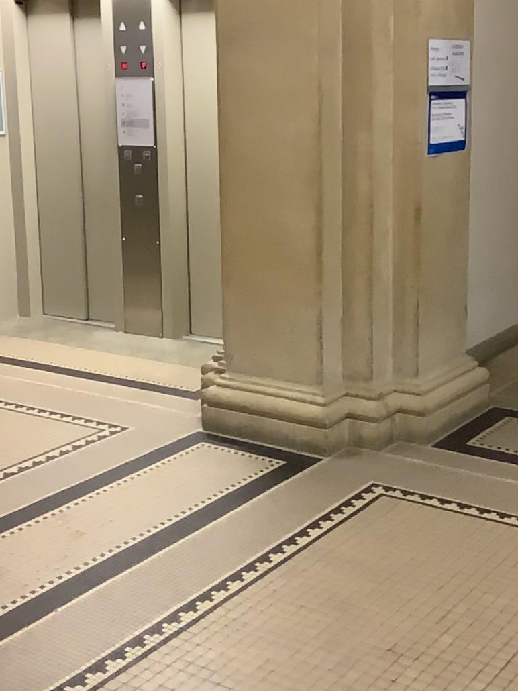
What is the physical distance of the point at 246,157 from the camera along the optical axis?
479 centimetres

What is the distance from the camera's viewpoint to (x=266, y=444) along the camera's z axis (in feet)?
16.1

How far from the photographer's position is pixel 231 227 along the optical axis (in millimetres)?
4922

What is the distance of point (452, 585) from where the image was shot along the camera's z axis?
3.51 meters

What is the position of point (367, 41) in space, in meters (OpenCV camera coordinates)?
(0.47, -1.33, 4.60)

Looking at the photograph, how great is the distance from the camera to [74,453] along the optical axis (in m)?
4.80

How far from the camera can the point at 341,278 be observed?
4785mm

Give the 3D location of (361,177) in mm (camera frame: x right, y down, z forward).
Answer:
(461, -752, 4735)

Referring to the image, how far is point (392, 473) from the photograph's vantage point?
4481 millimetres

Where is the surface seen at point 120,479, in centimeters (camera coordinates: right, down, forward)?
(-57, 55, 451)

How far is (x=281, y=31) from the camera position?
4538mm

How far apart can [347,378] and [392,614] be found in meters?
1.70

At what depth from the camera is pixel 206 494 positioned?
4342 mm
